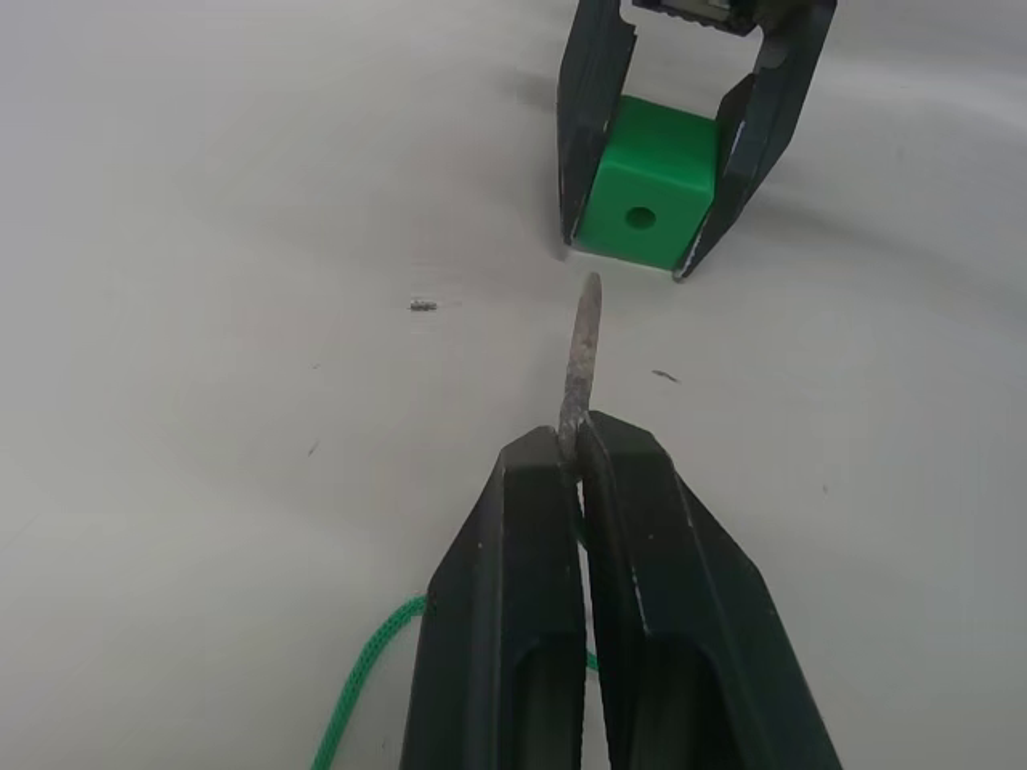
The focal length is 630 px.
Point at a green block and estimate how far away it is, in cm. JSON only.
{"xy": [650, 199], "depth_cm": 15.7}
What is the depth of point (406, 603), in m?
0.128
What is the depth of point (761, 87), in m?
0.150
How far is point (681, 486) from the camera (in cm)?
7.3
